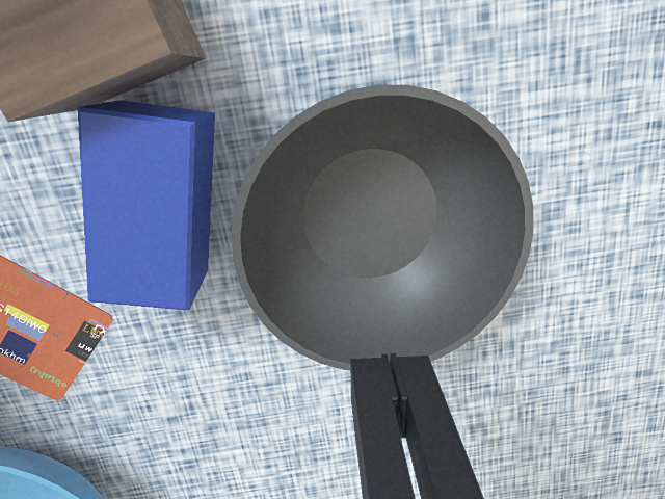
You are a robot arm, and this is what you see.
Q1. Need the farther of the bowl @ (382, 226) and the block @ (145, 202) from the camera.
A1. the bowl

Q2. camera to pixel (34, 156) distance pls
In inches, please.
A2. approx. 6.9 in

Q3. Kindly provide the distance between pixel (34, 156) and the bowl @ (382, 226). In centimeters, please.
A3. approx. 13.7 cm

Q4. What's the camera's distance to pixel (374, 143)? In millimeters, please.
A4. approx. 176 mm

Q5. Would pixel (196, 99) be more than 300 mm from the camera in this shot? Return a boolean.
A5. false

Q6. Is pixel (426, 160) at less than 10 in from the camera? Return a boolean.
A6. true

